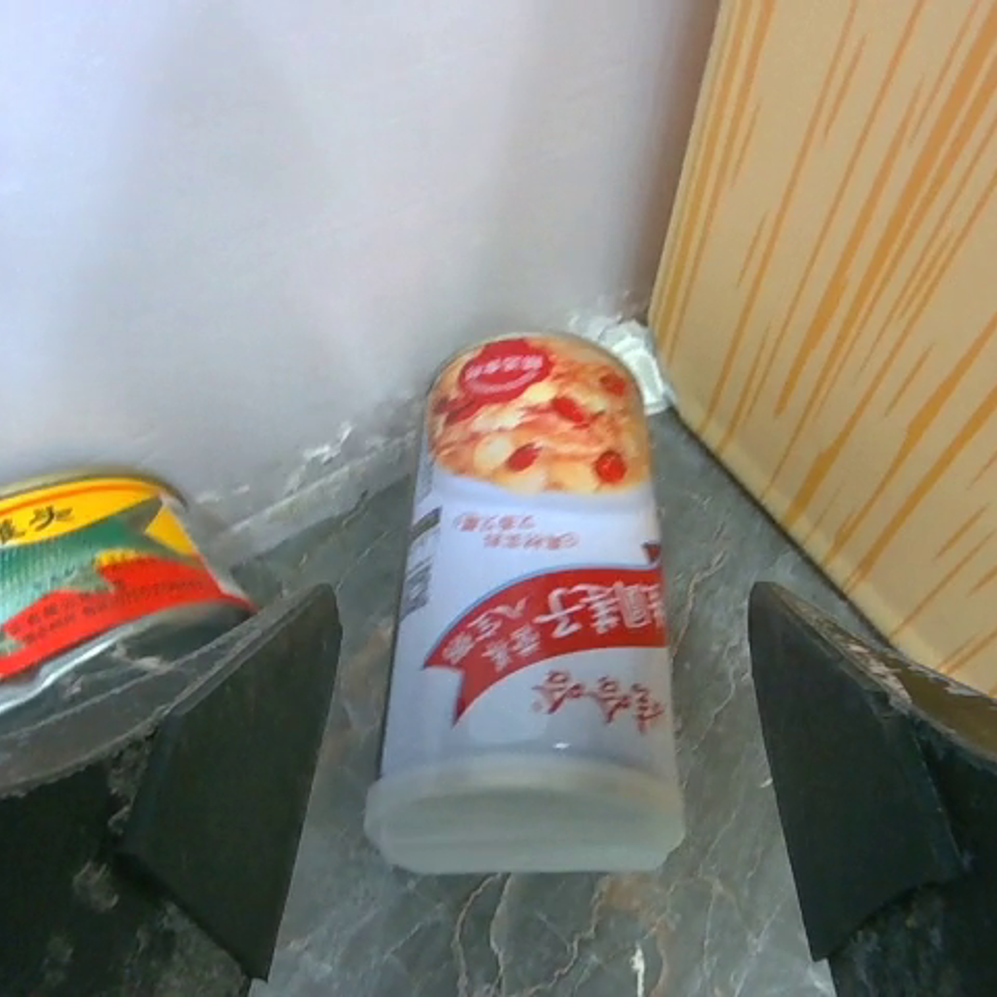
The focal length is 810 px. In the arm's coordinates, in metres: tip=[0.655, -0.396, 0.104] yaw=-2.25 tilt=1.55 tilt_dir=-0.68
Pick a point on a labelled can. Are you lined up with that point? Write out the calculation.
Labelled can: at (528, 725)
Spot straight below the gripper: (535, 633)
Error right in the image ≈ -0.001 m
Error up in the image ≈ -0.018 m
Image right, in the arm's axes = (cos(yaw), sin(yaw)) = (cos(-2.25), sin(-2.25)) = (-0.628, -0.778)
Image up, in the arm's axes = (-sin(yaw), cos(yaw)) = (0.778, -0.628)
Move = error right * image right + error up * image up = -0.001 * (-0.628, -0.778) + (-0.018) * (0.778, -0.628) = (-0.013, 0.012) m
Target = tip + move = (0.655, -0.396) + (-0.013, 0.012) = (0.642, -0.384) m
Distance to move = sqrt((-0.013)^2 + 0.012^2) = 0.018 m
Lined up (within 0.02 m)? 0.018 < 0.02, so yes
